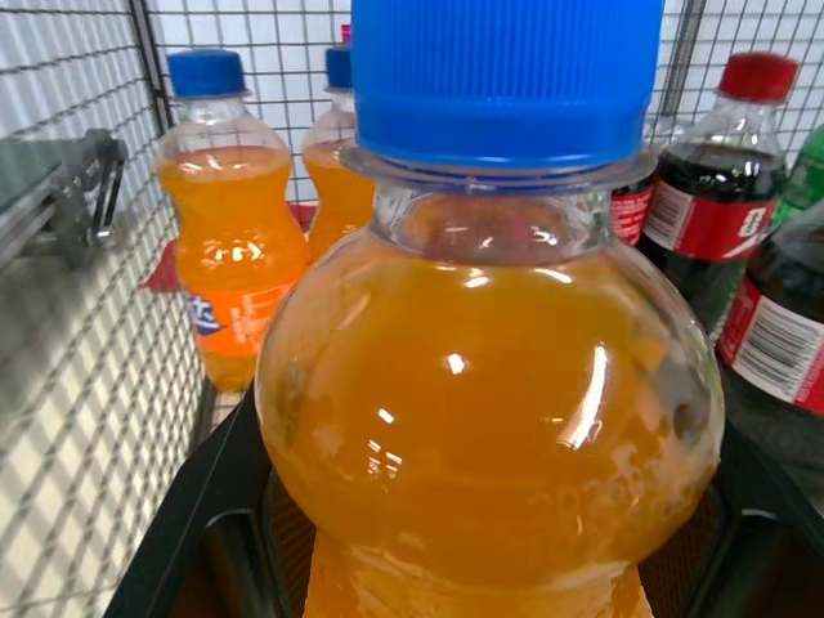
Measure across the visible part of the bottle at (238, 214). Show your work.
Real size ≈ 5.0 cm
Endpoints: (181, 226), (286, 205)
Apparent size = √((286 − 181)² + (226 − 205)²) = 107 px
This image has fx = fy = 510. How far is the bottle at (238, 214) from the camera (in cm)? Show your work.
Distance = focal length × real size ÷ apparent size = 510 × 5.0 ÷ 107 = 23.8 cm
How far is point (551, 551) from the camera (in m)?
0.057
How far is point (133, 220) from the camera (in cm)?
45.9
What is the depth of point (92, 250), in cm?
40.2
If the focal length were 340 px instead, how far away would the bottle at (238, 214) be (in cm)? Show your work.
Distance = focal length × real size ÷ apparent size = 340 × 5.0 ÷ 107 = 15.9 cm
